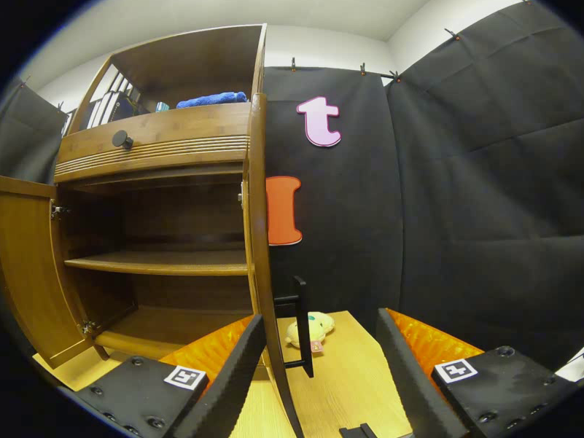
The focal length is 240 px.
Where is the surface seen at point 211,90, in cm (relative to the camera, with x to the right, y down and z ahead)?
(-36.7, -62.9, 83.4)

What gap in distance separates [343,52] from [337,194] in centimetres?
167.1

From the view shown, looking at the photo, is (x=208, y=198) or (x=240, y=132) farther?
(x=208, y=198)

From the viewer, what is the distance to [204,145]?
1.351 feet

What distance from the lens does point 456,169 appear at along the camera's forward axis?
70.1 cm

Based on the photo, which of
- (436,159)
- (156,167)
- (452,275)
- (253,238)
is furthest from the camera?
(436,159)

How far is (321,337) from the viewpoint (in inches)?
27.15

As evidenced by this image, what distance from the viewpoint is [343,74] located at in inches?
40.93

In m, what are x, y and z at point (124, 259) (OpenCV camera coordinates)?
(-0.449, 0.122, 0.494)

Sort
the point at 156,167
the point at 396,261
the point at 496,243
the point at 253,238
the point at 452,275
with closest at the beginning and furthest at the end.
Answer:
the point at 253,238
the point at 156,167
the point at 496,243
the point at 452,275
the point at 396,261

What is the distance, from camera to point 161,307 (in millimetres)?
802

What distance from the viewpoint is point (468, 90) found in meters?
0.575

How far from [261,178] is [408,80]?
121.3 centimetres

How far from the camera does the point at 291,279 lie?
0.985m

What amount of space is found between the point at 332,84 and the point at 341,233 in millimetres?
878

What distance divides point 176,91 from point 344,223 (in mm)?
1015

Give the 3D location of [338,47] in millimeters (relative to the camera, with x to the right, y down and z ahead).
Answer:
(371, -1762, 1535)

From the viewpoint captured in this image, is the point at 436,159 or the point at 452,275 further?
the point at 436,159

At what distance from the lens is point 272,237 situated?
3.188 feet

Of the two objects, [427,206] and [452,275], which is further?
[427,206]

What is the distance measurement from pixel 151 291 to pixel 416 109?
149.1cm

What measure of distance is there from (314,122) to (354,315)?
41.26 inches

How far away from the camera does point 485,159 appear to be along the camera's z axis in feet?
1.877
